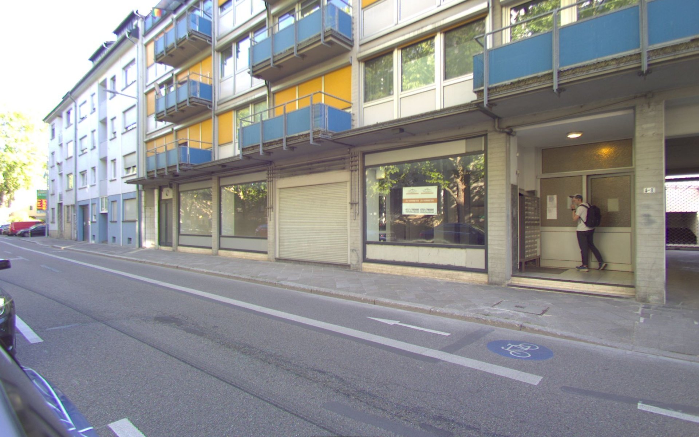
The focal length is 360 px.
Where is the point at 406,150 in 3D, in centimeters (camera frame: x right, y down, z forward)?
(164, -171, 951)

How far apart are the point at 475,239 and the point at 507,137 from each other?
9.55 m

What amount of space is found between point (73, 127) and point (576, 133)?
38.6 meters

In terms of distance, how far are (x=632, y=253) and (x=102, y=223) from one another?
103 feet

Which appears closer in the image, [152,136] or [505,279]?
[505,279]

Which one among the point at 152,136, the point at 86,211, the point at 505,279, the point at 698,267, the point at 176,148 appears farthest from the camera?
the point at 86,211

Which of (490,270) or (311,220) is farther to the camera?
(311,220)

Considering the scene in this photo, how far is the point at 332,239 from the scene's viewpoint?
1128 centimetres

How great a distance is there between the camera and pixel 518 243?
8.08 meters

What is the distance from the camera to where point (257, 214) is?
2205 cm

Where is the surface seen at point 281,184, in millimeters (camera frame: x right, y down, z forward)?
(-2216, -1136, 12912)

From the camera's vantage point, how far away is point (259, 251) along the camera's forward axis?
13.8 meters

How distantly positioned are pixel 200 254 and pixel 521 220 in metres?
13.7

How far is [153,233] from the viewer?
21355mm

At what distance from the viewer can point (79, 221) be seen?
3124 centimetres

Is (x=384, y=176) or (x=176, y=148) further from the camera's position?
(x=176, y=148)

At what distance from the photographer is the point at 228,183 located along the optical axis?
15.3 metres

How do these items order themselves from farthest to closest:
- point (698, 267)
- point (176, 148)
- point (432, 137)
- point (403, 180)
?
1. point (176, 148)
2. point (403, 180)
3. point (698, 267)
4. point (432, 137)

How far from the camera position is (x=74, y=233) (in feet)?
108

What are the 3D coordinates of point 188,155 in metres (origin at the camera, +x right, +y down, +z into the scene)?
(-6.46, -2.50, 15.07)

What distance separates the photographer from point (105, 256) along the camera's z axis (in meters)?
18.5

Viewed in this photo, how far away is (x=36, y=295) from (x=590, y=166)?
43.1ft

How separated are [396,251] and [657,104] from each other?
5944 millimetres
